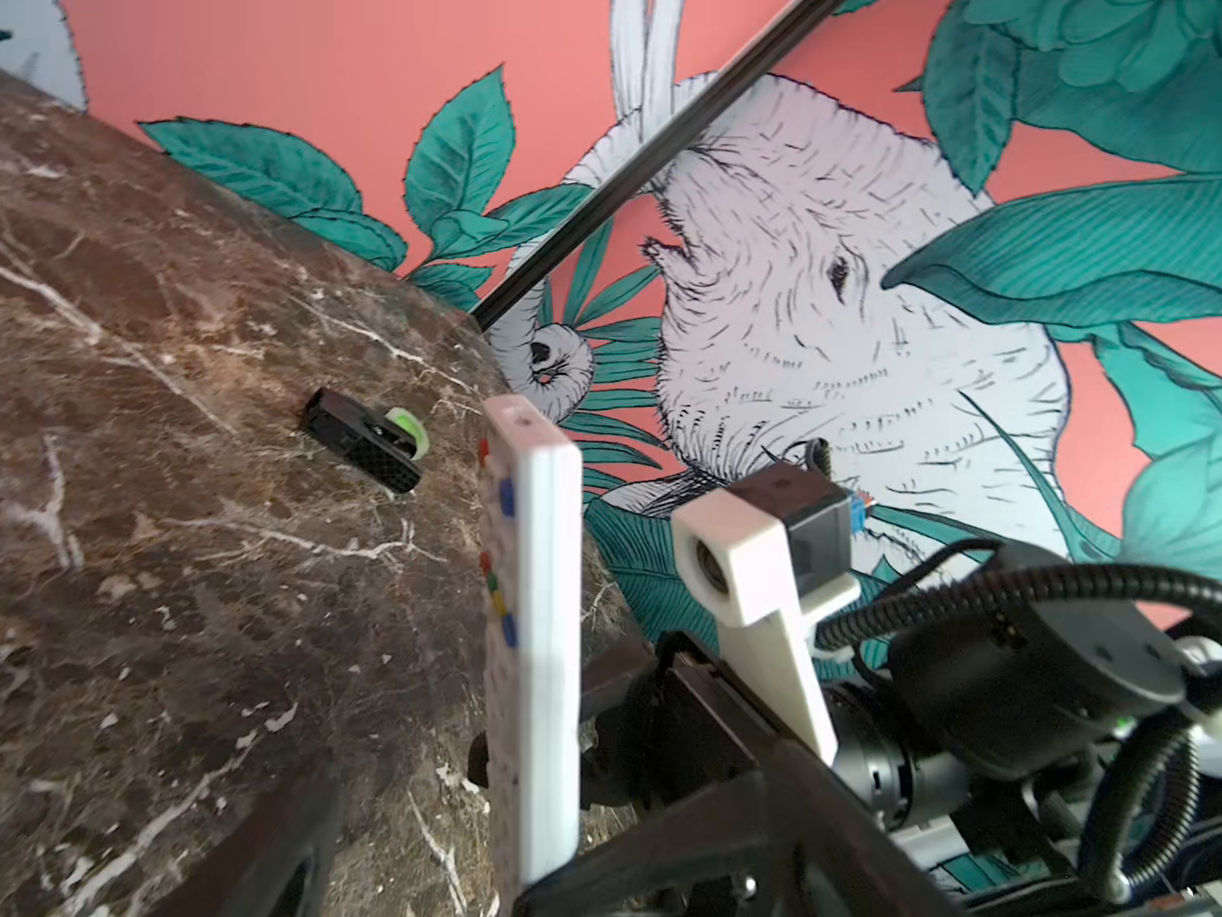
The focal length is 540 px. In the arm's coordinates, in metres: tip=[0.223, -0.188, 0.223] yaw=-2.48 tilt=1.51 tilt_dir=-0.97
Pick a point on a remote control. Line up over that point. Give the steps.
Remote control: at (537, 635)
Going straight down, the gripper lands: below the picture
Gap right in the picture ~ 0.004 m
Gap up in the picture ~ 0.036 m
Picture right, in the arm's axes = (cos(yaw), sin(yaw)) = (cos(-2.48), sin(-2.48)) = (-0.789, -0.614)
Picture up, in the arm's axes = (-sin(yaw), cos(yaw)) = (0.614, -0.789)
Move = gap right * picture right + gap up * picture up = 0.004 * (-0.789, -0.614) + 0.036 * (0.614, -0.789) = (0.019, -0.031) m
New position = tip + move = (0.223, -0.188) + (0.019, -0.031) = (0.242, -0.219) m
Distance to move = sqrt(0.019**2 + (-0.031)**2) = 0.036 m
Lined up already (within 0.02 m)? 0.036 >= 0.02, so no
